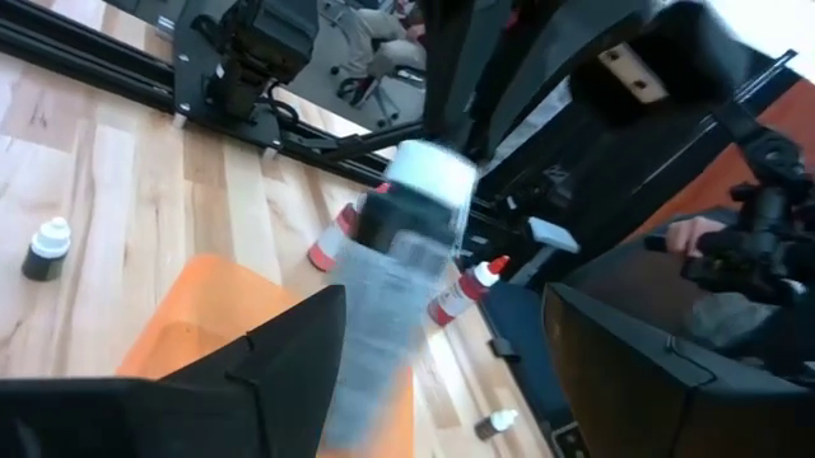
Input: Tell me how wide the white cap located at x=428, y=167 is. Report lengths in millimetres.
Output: It's about 16 millimeters across.
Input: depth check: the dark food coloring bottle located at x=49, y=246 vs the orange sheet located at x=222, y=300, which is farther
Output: The orange sheet sits farther back.
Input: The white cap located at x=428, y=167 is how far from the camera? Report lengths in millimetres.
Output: Roughly 125 millimeters from the viewpoint.
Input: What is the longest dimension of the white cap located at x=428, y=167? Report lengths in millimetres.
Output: 27 millimeters.
